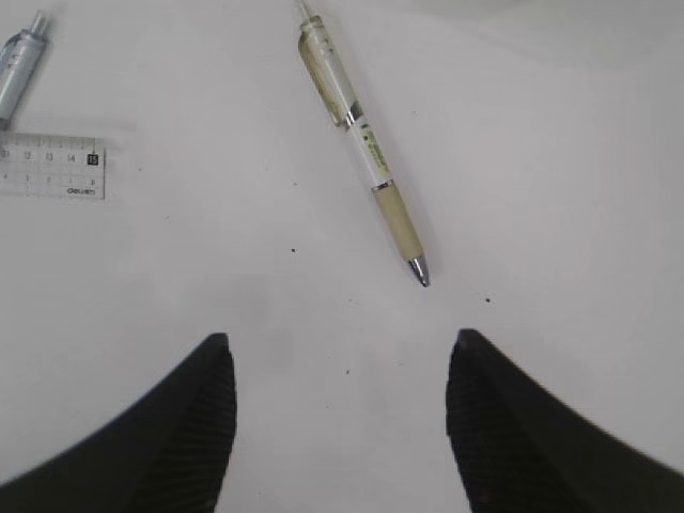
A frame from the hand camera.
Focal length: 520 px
> With depth held fixed, what translation aligns the gripper with the pen seen at [324, 64]?
left 0 centimeters, up 5 centimeters
> How far is the ruler in front of your fingers, counting only the direction they point?
about 15 centimeters
> Where along the depth axis is the pen seen at [324, 64], counting from the camera?
about 24 centimeters
> The ruler sits on which side of the fingers, left or right?
left
